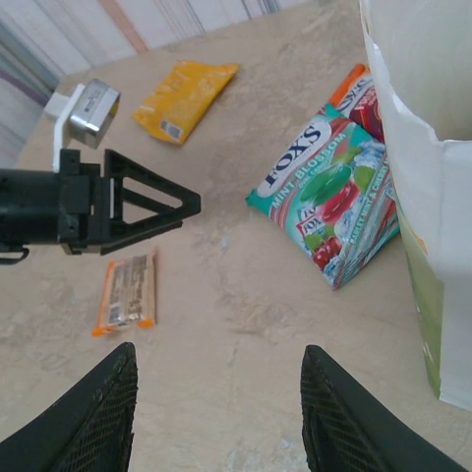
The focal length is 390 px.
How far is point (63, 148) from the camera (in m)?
0.263
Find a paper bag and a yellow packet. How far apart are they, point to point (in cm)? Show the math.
Paper bag: at (451, 61), depth ≈ 21.8 cm
Yellow packet: at (170, 113), depth ≈ 56.7 cm
Gap across the image ≈ 21.6 cm
Depth gap = 56.7 - 21.8 = 34.9 cm
Distance = √(gap across the image² + depth gap²) = √(21.6² + 34.9²) = 41.0 cm
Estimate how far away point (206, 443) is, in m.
0.338
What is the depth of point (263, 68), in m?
0.544
